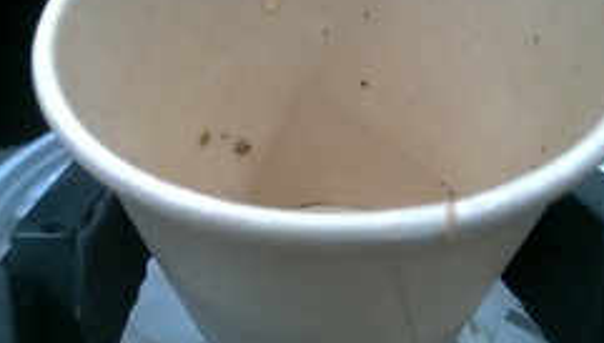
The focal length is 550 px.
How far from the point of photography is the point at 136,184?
0.166 ft

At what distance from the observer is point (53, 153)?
0.20m

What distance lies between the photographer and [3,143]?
4.446 feet

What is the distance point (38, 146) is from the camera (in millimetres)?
195

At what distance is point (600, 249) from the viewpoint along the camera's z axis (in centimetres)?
7.3

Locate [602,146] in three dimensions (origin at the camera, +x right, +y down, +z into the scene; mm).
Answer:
(29, -3, 54)

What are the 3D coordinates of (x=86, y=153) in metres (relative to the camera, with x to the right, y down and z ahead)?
(-0.022, -0.002, 0.053)

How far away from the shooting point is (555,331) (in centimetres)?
8.4

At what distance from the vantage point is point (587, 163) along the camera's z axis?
0.176 ft

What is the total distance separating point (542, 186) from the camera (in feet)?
0.17

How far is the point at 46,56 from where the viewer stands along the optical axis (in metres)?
0.06
